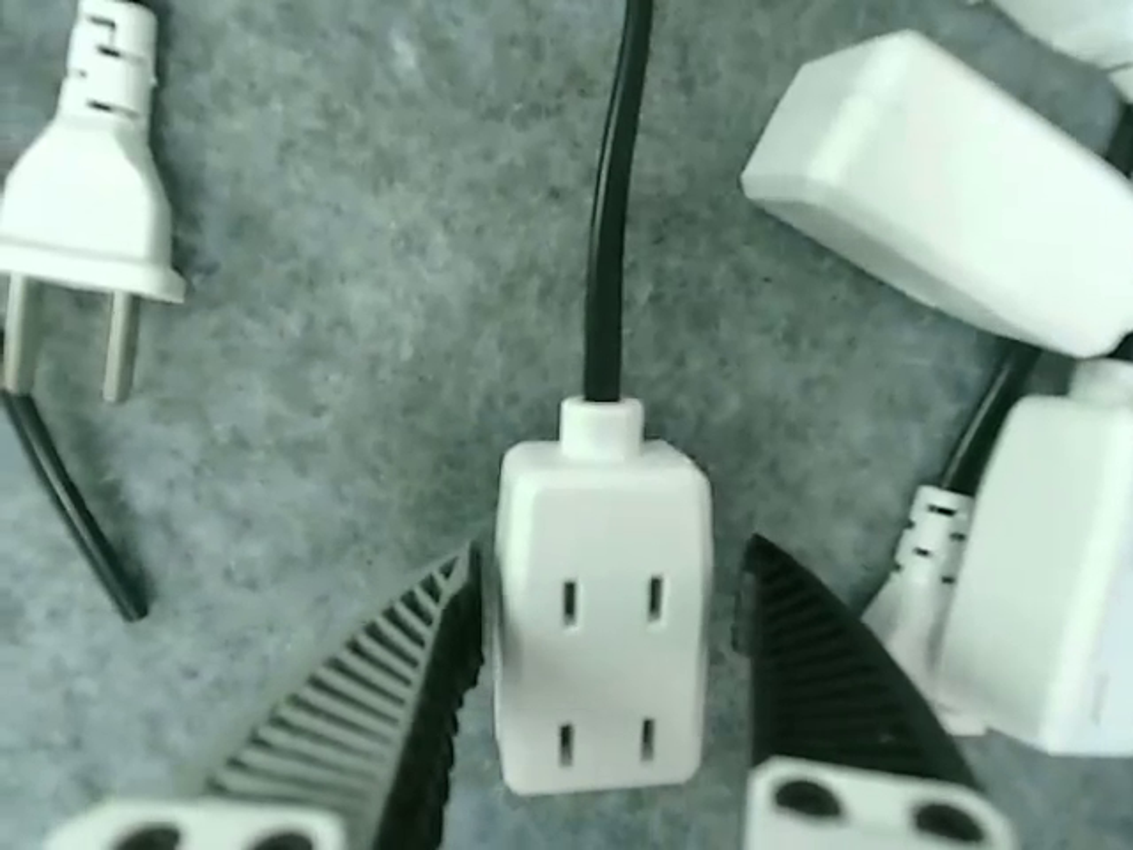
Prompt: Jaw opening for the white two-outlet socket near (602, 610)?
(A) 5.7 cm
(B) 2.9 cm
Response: B

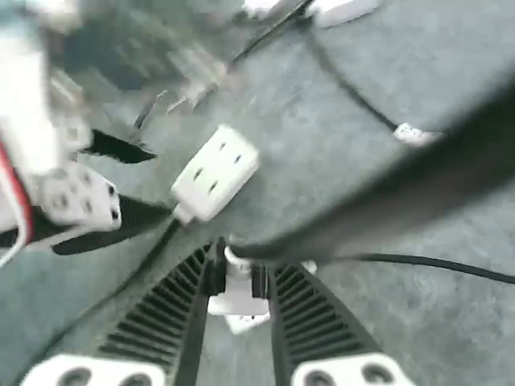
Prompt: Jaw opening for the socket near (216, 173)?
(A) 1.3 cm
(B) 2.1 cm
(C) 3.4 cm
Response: C

